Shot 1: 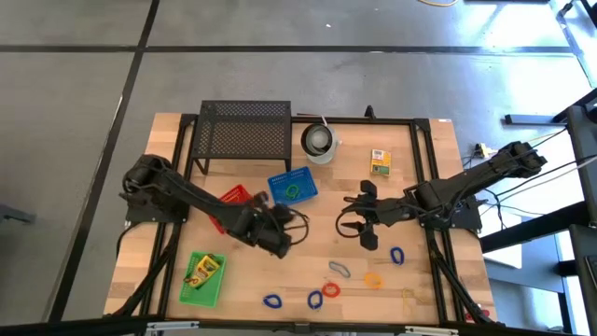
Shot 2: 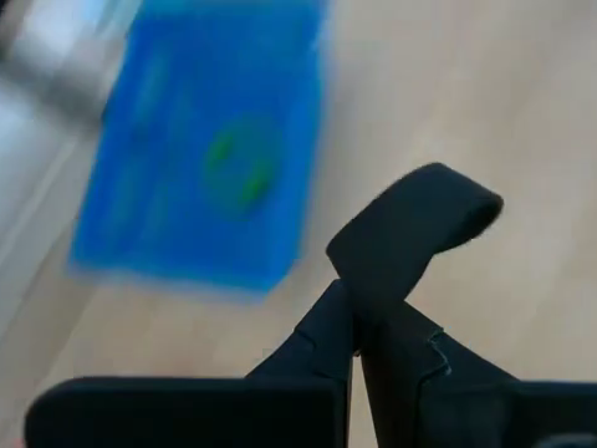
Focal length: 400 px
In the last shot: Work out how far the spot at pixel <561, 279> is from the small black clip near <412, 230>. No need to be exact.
153 mm
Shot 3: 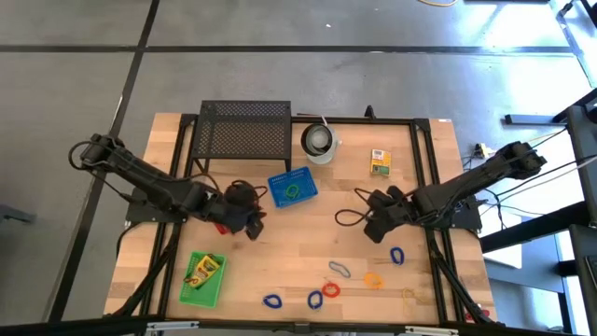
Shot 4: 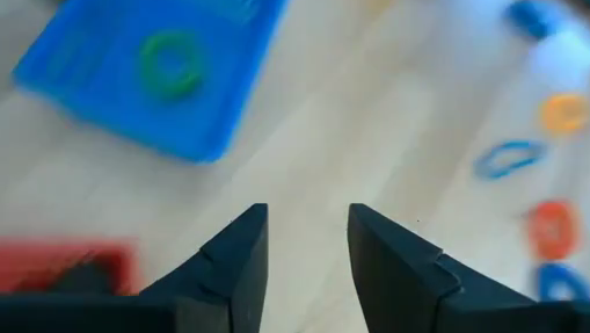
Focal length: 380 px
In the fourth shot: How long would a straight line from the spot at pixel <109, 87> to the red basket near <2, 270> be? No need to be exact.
128 mm
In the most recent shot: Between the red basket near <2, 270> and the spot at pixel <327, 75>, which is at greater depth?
the spot at pixel <327, 75>
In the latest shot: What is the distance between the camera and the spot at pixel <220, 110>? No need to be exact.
267 mm
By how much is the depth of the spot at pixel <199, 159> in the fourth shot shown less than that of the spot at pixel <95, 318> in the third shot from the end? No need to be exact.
59 mm
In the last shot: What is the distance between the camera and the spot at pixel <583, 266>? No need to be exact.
352 mm
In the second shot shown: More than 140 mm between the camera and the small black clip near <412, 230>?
no
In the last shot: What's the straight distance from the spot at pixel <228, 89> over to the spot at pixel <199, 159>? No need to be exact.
89 mm
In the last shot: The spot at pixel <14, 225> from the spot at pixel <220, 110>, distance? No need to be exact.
145 mm
